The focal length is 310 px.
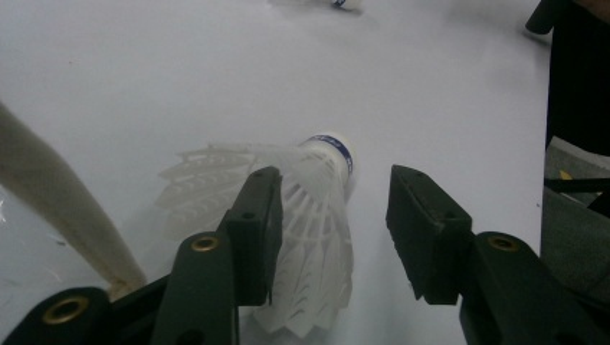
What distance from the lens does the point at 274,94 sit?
0.609ft

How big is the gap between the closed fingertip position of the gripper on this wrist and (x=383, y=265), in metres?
0.046

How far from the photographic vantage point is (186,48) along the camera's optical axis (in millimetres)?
193

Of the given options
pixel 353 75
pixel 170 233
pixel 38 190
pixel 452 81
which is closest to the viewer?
pixel 38 190

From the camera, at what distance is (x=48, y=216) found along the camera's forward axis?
6.8cm

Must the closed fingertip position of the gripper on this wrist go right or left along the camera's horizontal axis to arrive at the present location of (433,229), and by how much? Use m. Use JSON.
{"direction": "right", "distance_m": 0.019}

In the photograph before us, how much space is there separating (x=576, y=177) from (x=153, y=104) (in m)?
1.715

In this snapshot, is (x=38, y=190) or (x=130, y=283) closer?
(x=38, y=190)

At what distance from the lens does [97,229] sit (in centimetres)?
7.7

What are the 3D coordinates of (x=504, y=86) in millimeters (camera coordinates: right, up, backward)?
(164, 71, -256)

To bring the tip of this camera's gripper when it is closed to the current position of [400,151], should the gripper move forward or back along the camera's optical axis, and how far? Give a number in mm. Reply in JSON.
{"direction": "forward", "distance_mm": 67}

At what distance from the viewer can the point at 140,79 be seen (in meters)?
0.167

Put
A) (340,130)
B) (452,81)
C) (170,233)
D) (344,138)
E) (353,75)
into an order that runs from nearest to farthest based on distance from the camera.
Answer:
(170,233) → (344,138) → (340,130) → (353,75) → (452,81)

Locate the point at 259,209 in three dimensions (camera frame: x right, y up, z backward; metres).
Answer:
(-0.011, -0.009, -0.075)

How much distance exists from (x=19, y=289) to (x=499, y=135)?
25.8 cm

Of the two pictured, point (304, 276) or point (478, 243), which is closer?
point (478, 243)

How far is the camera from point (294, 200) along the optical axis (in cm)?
12.1

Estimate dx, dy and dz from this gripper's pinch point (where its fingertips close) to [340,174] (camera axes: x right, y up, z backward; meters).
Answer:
(0.005, 0.007, -0.017)

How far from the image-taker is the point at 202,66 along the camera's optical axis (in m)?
0.186

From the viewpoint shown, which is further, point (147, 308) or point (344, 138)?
point (344, 138)

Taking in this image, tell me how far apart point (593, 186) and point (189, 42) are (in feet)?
5.062

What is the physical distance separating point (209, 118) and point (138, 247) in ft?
0.244

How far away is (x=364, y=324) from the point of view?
0.118 meters

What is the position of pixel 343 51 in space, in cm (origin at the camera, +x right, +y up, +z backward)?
(2.8, 9.1, -23.4)

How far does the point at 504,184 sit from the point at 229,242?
0.574 feet

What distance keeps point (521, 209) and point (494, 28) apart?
24.9cm

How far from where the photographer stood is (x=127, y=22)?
0.195m
